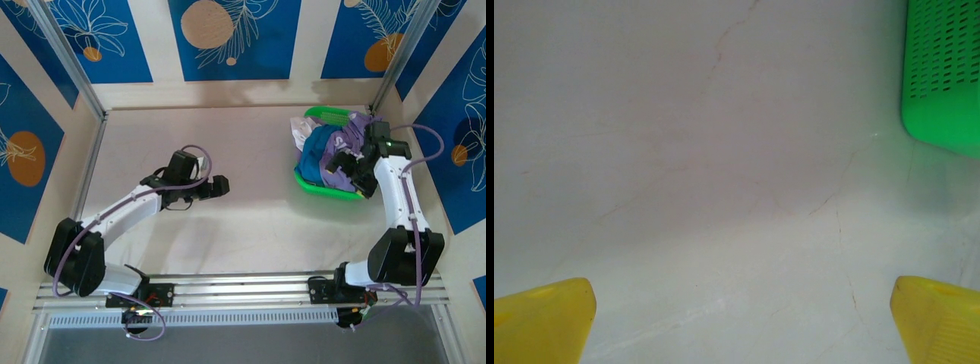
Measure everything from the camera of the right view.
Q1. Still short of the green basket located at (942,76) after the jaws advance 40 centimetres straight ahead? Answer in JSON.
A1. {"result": false}

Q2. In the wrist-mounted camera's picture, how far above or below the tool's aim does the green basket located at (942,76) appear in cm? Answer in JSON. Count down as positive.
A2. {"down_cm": -3.9}

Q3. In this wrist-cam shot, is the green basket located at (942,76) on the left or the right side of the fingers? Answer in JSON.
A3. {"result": "right"}

